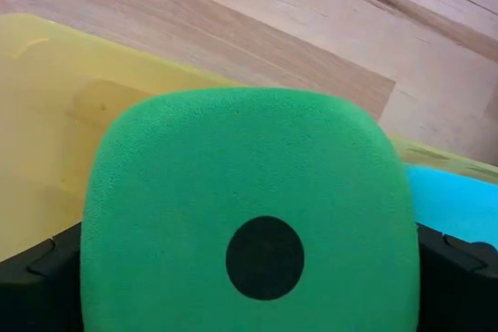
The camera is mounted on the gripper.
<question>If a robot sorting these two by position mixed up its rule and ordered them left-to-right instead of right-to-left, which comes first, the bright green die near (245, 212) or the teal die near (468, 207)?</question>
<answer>the bright green die</answer>
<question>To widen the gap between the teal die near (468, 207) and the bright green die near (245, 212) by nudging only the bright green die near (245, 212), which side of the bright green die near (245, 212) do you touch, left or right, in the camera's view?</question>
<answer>right</answer>
